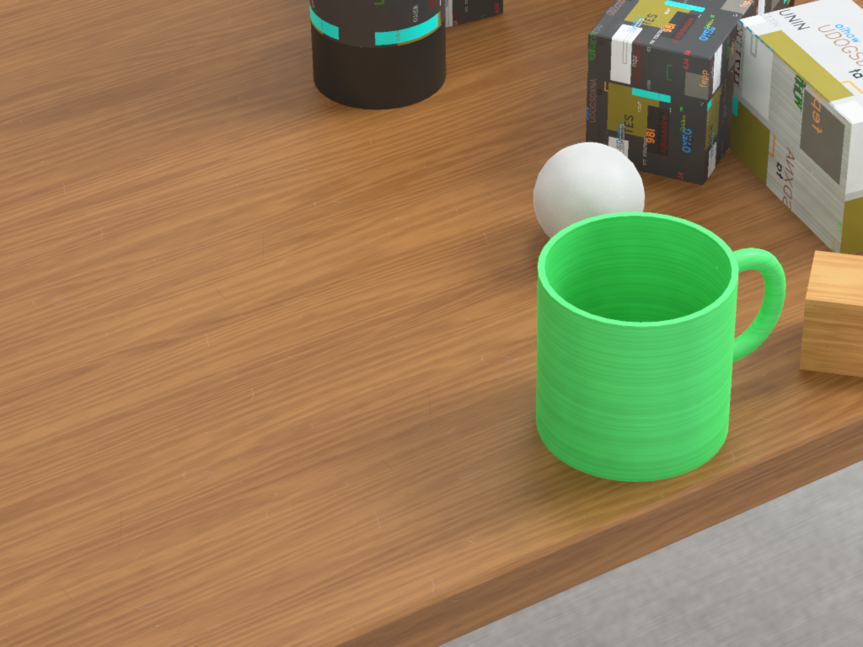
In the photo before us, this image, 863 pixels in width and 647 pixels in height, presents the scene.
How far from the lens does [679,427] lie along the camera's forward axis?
3.901ft

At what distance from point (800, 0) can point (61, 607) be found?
65.1 centimetres

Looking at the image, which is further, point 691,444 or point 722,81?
point 722,81

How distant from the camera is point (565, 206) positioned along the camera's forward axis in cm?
131.8

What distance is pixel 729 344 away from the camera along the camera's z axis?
3.903 ft

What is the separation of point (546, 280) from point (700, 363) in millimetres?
78

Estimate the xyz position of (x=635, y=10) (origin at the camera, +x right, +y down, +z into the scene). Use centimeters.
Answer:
(10.8, -16.7, 139.8)

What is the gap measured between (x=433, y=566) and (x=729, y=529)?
3.516 ft

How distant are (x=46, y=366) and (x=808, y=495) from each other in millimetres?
1085

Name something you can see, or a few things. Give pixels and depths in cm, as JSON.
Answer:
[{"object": "ball", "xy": [586, 186], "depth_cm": 131.4}, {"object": "box", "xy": [667, 82], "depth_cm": 137.5}]

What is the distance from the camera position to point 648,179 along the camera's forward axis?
1.41m

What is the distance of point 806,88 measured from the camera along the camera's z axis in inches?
52.42

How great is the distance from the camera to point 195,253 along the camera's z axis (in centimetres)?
135.7

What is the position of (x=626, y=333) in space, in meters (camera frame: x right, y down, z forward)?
(0.086, 0.004, 1.154)

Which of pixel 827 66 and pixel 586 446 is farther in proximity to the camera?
pixel 827 66

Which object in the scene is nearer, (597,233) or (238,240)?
(597,233)

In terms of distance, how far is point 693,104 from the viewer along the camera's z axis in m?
1.38

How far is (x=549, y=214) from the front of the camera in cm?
132.5
